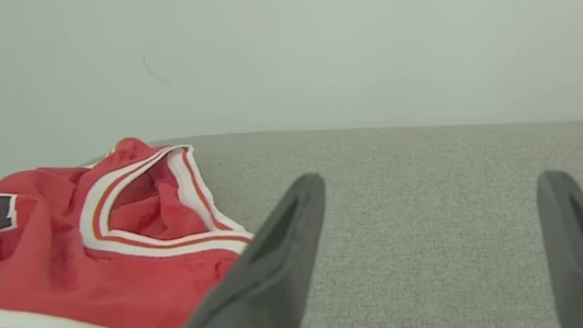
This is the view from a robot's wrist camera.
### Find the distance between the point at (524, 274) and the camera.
10.4 in

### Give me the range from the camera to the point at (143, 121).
28.1 in

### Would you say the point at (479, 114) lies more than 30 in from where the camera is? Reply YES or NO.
NO

